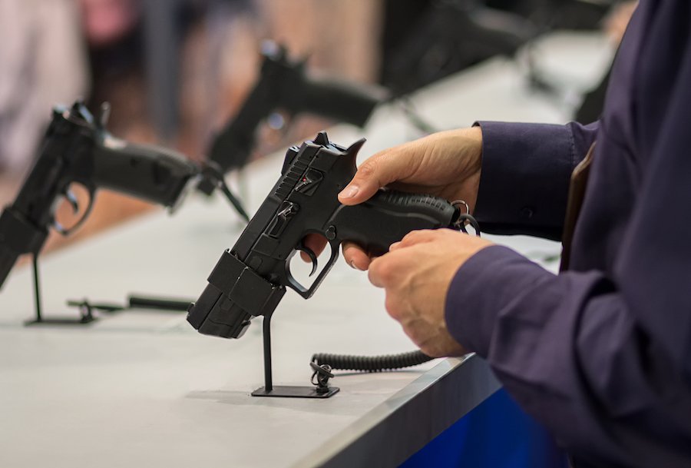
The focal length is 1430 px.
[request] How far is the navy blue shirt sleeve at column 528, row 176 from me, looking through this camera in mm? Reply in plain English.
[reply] Roughly 1203 mm from the viewpoint.
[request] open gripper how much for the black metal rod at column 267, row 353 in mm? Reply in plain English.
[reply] It measures about 5 mm.
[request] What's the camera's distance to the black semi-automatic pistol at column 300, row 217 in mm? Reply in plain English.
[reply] 1162 mm.
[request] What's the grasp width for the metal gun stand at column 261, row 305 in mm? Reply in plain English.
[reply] I'd estimate 74 mm.
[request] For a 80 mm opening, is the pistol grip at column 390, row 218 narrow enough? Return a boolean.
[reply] True
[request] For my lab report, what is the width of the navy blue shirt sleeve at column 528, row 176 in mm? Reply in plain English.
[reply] I'd say 104 mm.
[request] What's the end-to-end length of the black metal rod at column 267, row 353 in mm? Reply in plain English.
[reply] I make the black metal rod at column 267, row 353 about 63 mm.
